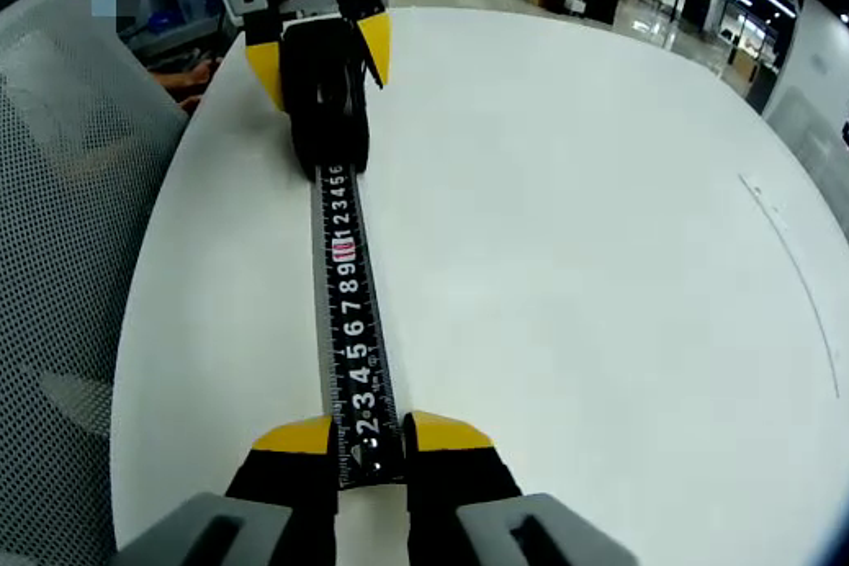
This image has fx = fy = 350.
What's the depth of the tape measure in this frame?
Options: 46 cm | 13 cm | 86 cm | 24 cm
13 cm
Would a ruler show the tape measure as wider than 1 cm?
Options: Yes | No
Yes
